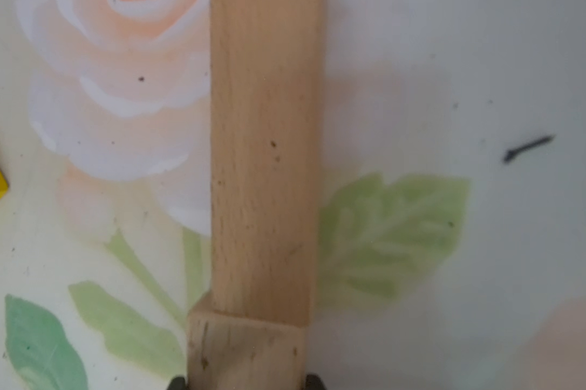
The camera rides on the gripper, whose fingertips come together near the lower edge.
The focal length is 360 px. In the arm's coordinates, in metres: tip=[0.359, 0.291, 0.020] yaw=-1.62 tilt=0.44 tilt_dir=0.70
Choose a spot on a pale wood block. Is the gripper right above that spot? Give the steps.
Pale wood block: pixel (245, 371)
Where the gripper would land: (246, 389)
Error right in the picture ≈ 0.003 m
Error up in the picture ≈ 0.010 m
Picture right, in the arm's axes = (cos(yaw), sin(yaw)) = (cos(-1.62), sin(-1.62)) = (-0.049, -0.999)
Picture up, in the arm's axes = (-sin(yaw), cos(yaw)) = (0.999, -0.049)
Move = error right × picture right + error up × picture up = 0.003 × (-0.049, -0.999) + 0.010 × (0.999, -0.049) = (0.010, -0.003) m
Target = tip + move = (0.359, 0.291) + (0.010, -0.003) = (0.369, 0.288) m
Distance to move = √(0.010² + (-0.003)²) = 0.010 m
Lined up (within 0.02 m)? 0.010 < 0.02, so yes
